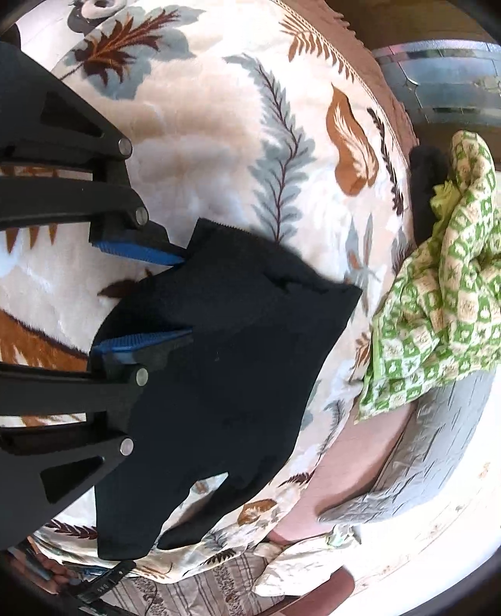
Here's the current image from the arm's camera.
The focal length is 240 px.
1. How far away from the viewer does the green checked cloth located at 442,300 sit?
32.0cm
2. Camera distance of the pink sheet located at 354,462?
47.3cm
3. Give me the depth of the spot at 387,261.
36.6cm
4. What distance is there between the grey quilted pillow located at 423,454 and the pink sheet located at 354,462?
19.4cm
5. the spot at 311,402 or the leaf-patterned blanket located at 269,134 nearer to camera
the leaf-patterned blanket located at 269,134
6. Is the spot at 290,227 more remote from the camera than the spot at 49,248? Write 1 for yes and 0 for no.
1
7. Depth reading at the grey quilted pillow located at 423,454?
34.4cm
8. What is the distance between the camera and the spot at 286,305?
21.3cm
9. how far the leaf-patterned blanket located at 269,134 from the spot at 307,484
77.6cm
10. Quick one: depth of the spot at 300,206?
21.1cm
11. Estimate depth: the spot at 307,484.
51.0cm
